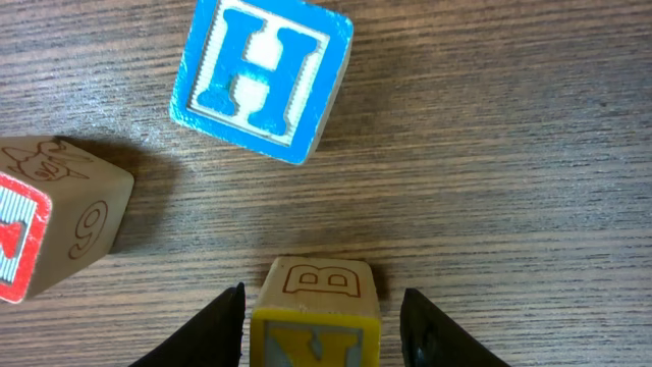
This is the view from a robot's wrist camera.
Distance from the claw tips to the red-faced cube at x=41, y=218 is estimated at 7.2 cm.
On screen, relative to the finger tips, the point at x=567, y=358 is lower.
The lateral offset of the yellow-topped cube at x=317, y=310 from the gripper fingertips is 0.1 cm to the left.
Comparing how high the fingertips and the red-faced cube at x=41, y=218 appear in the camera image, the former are lower.
